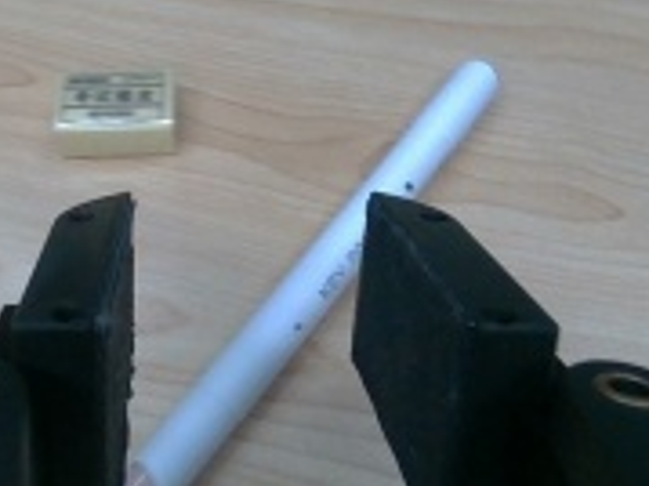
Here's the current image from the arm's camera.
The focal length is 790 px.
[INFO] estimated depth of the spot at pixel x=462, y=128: 21.4 centimetres
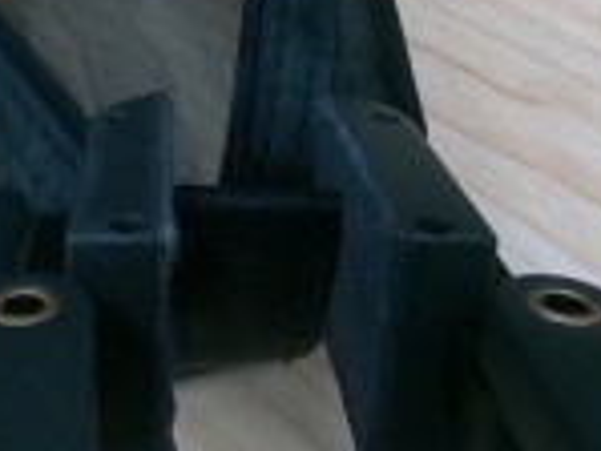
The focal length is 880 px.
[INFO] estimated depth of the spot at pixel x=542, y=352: 7.1 centimetres
